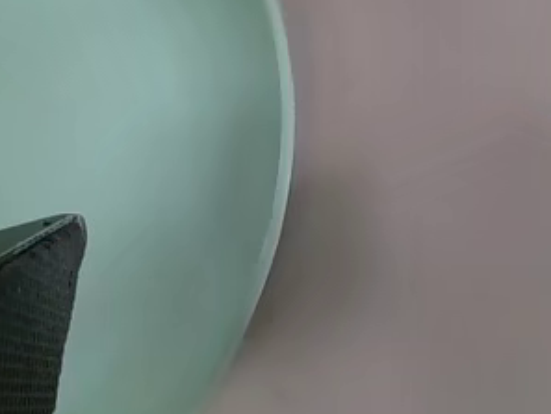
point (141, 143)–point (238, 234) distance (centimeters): 3.1
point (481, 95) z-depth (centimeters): 15.9
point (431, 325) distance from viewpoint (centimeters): 14.5
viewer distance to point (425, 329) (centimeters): 14.5
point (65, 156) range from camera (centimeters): 15.7
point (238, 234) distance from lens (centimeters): 14.3
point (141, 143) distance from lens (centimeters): 15.5
